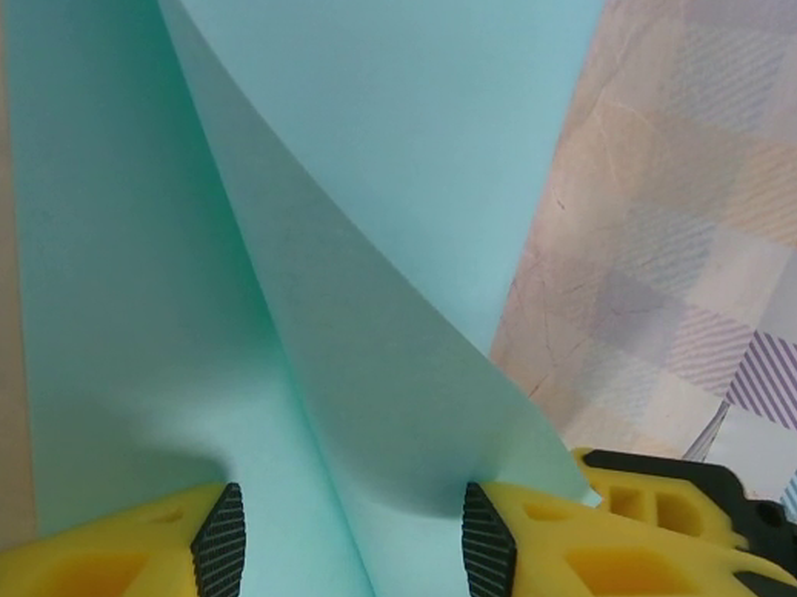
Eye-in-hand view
Is the paper at column 380, row 74 on the gripper's line, within 3 cm?
Answer:
No
What's the forward offset of the paper at column 380, row 74 from the fingertips along the tool axis?
Answer:
1.6 cm
